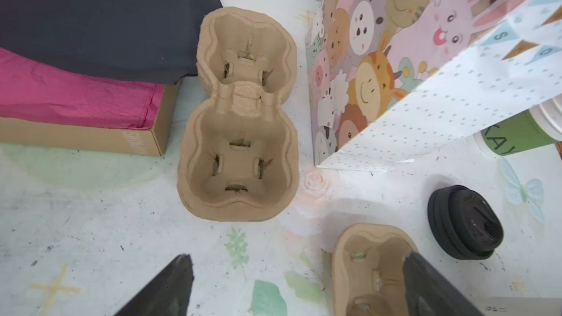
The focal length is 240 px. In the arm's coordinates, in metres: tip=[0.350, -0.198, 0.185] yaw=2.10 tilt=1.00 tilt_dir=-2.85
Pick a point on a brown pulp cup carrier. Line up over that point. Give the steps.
Brown pulp cup carrier: at (239, 145)
Spot straight below the gripper: (236, 272)
Gap right in the picture: about -0.014 m
Gap up in the picture: about 0.111 m
Picture right, in the arm's axes = (cos(yaw), sin(yaw)) = (cos(2.10), sin(2.10)) = (-0.505, 0.863)
Picture up, in the arm's axes = (-sin(yaw), cos(yaw)) = (-0.863, -0.505)
Move = gap right * picture right + gap up * picture up = -0.014 * (-0.505, 0.863) + 0.111 * (-0.863, -0.505) = (-0.089, -0.068) m
Target = tip + move = (0.350, -0.198) + (-0.089, -0.068) = (0.261, -0.266) m
Distance to move = sqrt((-0.089)^2 + (-0.068)^2) = 0.112 m
Lined up already (within 0.02 m)? 0.112 >= 0.02, so no
